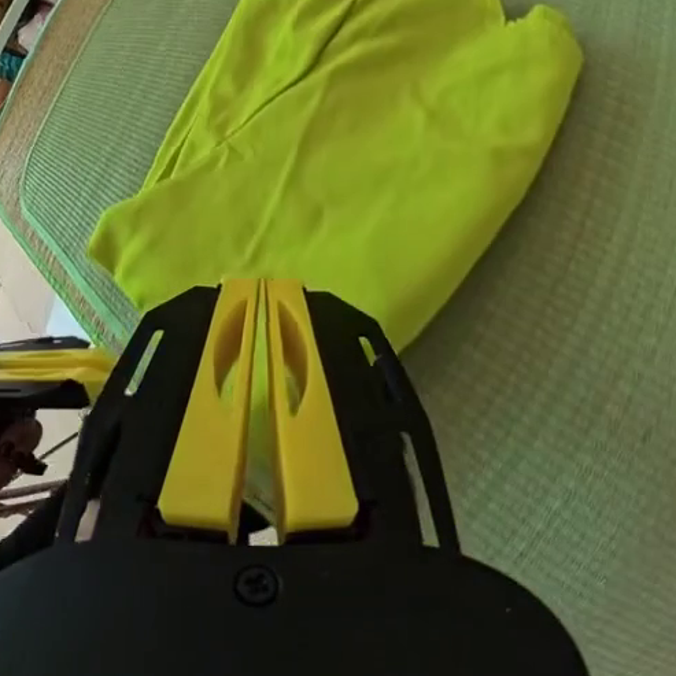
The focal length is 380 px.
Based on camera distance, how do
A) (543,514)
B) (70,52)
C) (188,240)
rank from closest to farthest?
(543,514) < (188,240) < (70,52)

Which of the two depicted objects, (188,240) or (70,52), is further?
(70,52)

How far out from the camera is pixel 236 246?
0.31 m

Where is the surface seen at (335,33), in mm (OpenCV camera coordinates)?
(10, -273, 280)

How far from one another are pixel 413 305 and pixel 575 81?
233 millimetres

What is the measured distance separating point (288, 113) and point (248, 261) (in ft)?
0.45

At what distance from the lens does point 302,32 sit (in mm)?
283

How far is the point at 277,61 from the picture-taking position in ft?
0.99

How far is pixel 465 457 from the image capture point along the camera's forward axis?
26.8 centimetres

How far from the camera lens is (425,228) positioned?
25.5cm

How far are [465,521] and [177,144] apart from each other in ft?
1.40

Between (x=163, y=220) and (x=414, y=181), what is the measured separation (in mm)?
234

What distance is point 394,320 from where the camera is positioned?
10.26 inches

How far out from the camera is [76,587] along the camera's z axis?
0.04 m

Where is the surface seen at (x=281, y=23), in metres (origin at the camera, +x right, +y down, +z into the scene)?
(-0.042, -0.311, 0.297)

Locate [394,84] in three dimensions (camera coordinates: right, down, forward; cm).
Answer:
(5.5, -20.6, 27.4)

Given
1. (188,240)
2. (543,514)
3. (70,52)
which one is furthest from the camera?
(70,52)

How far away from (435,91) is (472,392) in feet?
0.76

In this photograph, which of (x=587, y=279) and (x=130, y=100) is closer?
(x=587, y=279)

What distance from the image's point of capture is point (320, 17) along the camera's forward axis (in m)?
0.28

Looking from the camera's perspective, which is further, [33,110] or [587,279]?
[33,110]

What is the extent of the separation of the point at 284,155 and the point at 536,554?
36.8 centimetres

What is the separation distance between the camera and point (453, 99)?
25.6cm
